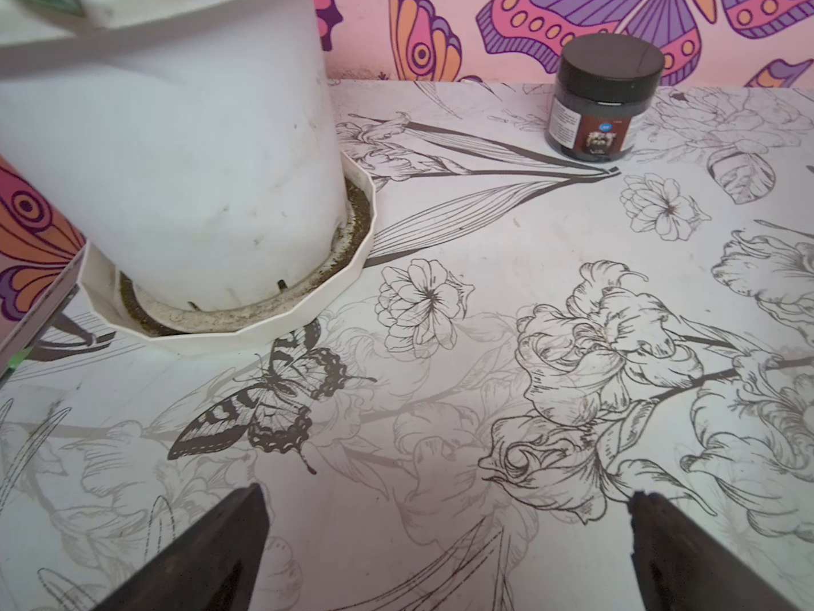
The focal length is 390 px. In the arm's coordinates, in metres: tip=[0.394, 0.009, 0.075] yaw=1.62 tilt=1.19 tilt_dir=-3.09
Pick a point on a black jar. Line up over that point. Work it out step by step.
Black jar: at (600, 100)
Spot straight below the gripper: (452, 562)
Gap right in the picture ≈ 0.103 m
Gap up in the picture ≈ 0.239 m
Picture right, in the arm's axes = (cos(yaw), sin(yaw)) = (cos(1.62), sin(1.62)) = (-0.049, 0.999)
Picture up, in the arm's axes = (-sin(yaw), cos(yaw)) = (-0.999, -0.049)
Move = gap right × picture right + gap up × picture up = 0.103 × (-0.049, 0.999) + 0.239 × (-0.999, -0.049) = (-0.244, 0.091) m
New position = tip + move = (0.394, 0.009) + (-0.244, 0.091) = (0.150, 0.100) m
Length of the move = √((-0.244)² + 0.091²) = 0.260 m
Lined up already (within 0.02 m)? 0.260 ≥ 0.02, so no
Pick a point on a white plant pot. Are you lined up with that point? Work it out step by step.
White plant pot: at (154, 137)
Spot straight below the gripper: (452, 562)
Gap right in the picture ≈ -0.103 m
Gap up in the picture ≈ 0.104 m
Picture right, in the arm's axes = (cos(yaw), sin(yaw)) = (cos(1.62), sin(1.62)) = (-0.049, 0.999)
Picture up, in the arm's axes = (-sin(yaw), cos(yaw)) = (-0.999, -0.049)
Move = gap right × picture right + gap up × picture up = -0.103 × (-0.049, 0.999) + 0.104 × (-0.999, -0.049) = (-0.099, -0.108) m
New position = tip + move = (0.394, 0.009) + (-0.099, -0.108) = (0.295, -0.099) m
Length of the move = √((-0.099)² + (-0.108)²) = 0.147 m
Lined up (within 0.02 m)? 0.147 ≥ 0.02, so no
